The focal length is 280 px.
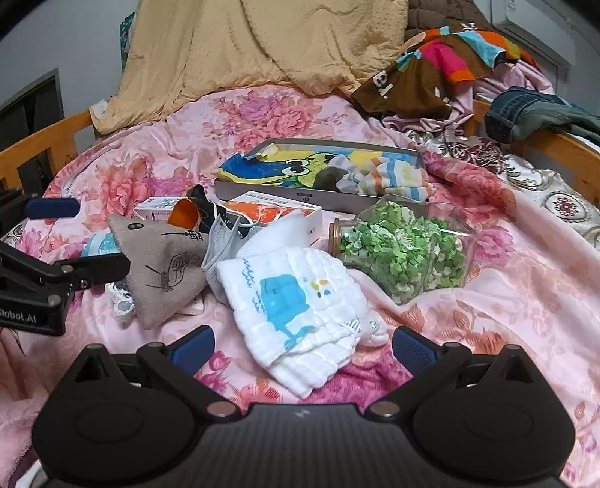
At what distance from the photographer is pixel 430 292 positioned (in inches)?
10.33

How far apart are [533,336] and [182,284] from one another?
0.339 meters

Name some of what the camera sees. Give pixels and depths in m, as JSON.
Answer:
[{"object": "bright cartoon-printed cloth", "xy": [296, 167], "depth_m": 0.560}, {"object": "ink drawing", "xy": [161, 270], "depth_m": 0.208}, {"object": "pale grey face mask", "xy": [221, 244], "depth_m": 0.254}, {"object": "pink floral bedspread", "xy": [285, 112], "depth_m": 0.763}, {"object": "shallow grey metal tray", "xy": [300, 193], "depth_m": 0.401}]

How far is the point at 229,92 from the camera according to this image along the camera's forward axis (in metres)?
0.783

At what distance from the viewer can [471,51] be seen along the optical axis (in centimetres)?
48.6

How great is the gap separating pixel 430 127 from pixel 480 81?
216 millimetres

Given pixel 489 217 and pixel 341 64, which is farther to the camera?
pixel 341 64

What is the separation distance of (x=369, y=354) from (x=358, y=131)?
2.123ft

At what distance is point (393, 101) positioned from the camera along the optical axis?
658 mm

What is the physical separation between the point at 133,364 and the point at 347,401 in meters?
0.171

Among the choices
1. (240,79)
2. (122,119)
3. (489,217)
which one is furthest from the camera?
(240,79)

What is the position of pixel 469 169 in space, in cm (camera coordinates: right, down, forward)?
(28.3, -15.6, 39.7)

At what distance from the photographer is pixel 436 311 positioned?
0.237 meters

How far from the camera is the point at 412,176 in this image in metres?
0.351

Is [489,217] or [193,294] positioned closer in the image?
[193,294]

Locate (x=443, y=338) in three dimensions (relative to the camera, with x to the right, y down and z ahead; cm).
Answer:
(12.2, 6.8, 21.5)

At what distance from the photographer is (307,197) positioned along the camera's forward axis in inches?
15.74

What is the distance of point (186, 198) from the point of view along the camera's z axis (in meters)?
0.284
